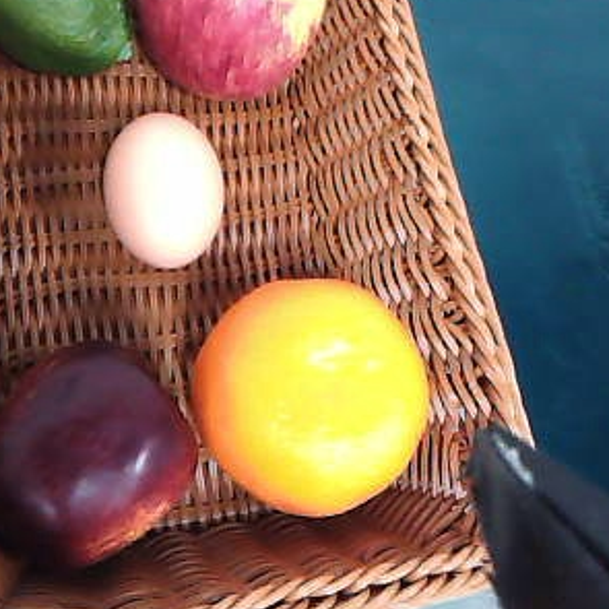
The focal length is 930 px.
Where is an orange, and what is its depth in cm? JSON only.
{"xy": [310, 376], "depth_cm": 28.7}
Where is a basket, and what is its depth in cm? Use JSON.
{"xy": [3, 265], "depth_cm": 34.2}
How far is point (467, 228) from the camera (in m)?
0.33
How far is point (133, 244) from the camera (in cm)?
32.8
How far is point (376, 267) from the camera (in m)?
0.35
